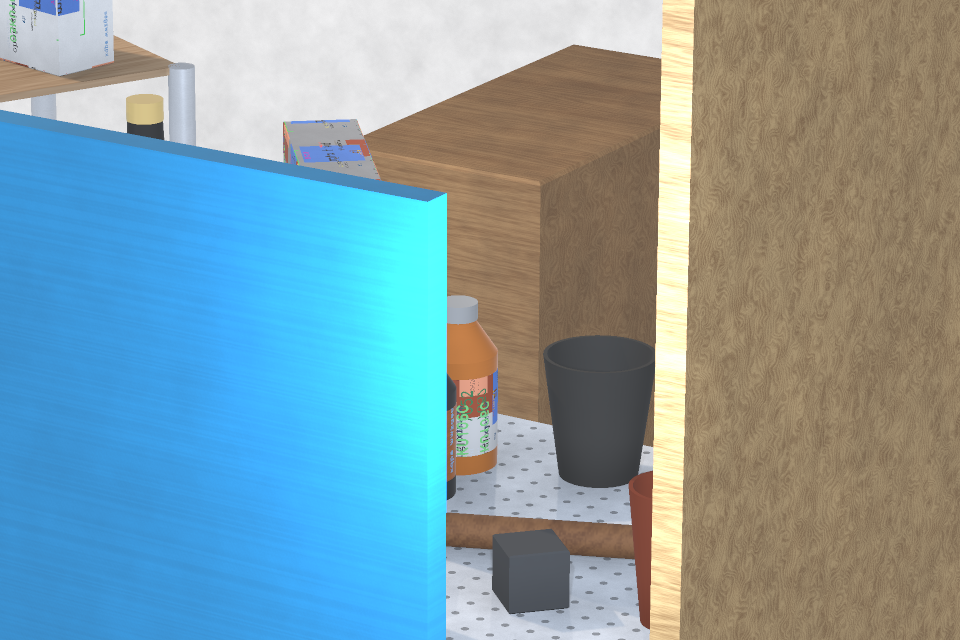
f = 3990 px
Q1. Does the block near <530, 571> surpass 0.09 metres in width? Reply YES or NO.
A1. NO

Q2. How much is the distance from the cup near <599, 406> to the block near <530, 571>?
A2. ~0.24 metres

